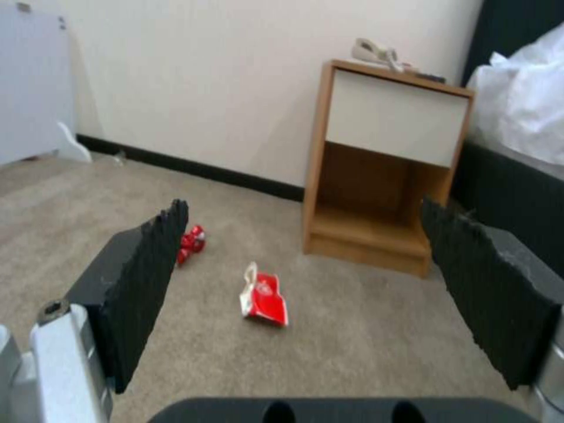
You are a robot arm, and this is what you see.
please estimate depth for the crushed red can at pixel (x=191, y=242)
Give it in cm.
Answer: 77.1 cm
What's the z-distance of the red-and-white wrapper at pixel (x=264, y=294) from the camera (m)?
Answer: 0.665 m
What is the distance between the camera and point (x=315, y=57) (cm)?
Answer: 108.0 cm
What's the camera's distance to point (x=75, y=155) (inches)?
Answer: 46.2 in
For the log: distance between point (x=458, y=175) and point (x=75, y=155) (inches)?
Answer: 58.0 in
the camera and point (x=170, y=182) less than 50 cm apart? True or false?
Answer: false
